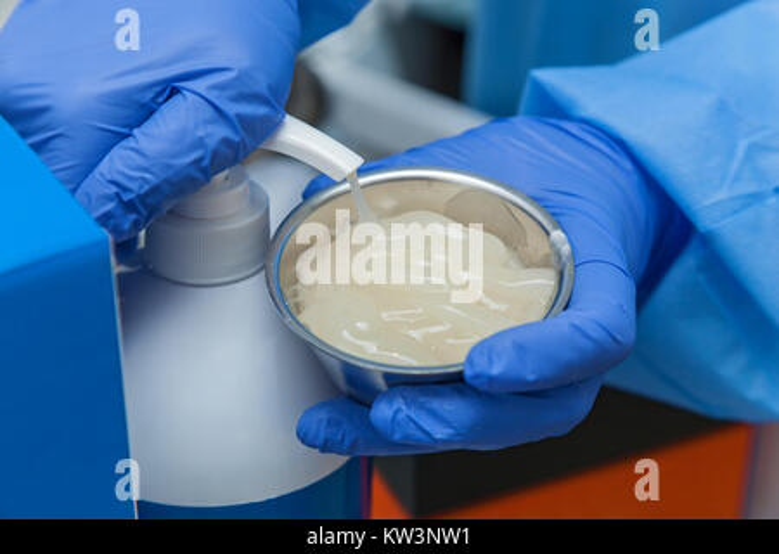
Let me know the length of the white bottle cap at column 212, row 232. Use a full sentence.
Judging from the image, the white bottle cap at column 212, row 232 is about 1.8 in long.
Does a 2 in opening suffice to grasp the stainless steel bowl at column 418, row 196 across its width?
no
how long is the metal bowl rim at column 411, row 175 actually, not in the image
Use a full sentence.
The estimated length of the metal bowl rim at column 411, row 175 is 4.1 in.
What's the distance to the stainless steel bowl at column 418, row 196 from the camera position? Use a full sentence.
From the lens, the stainless steel bowl at column 418, row 196 is about 20.7 in away.
